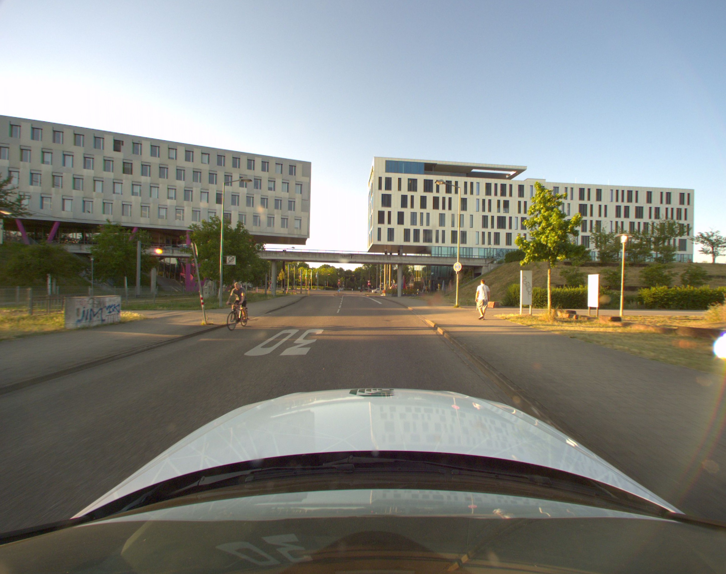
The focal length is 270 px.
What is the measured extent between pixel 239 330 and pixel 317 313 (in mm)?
6724

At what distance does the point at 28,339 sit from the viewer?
23.3 feet

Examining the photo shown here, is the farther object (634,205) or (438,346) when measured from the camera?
(634,205)

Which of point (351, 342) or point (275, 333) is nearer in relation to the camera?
point (351, 342)

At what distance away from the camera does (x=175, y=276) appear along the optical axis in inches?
2449

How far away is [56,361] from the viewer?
17.7 feet

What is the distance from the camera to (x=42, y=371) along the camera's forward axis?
4778 mm

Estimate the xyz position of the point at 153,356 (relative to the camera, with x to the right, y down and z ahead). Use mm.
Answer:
(-4938, 1605, 6241)

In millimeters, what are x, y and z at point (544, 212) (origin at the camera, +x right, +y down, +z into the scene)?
(7379, -3002, 11366)

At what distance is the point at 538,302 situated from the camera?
1835cm

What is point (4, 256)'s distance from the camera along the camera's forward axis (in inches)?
1224

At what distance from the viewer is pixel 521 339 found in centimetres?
724

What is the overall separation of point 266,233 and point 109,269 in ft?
92.0

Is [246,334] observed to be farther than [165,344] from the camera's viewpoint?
Yes

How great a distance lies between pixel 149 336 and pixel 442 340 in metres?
8.67

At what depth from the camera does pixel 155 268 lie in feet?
118

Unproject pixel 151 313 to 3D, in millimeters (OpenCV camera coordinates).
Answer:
(-11125, 1443, 13943)

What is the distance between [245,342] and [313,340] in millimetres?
1913

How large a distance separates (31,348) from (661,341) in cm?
1529

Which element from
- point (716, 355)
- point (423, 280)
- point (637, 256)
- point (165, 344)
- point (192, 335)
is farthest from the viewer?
point (423, 280)

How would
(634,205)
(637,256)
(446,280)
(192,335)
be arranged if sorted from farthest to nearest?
1. (634,205)
2. (446,280)
3. (637,256)
4. (192,335)

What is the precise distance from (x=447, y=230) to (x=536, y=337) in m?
52.3

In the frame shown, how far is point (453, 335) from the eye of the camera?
25.2 feet
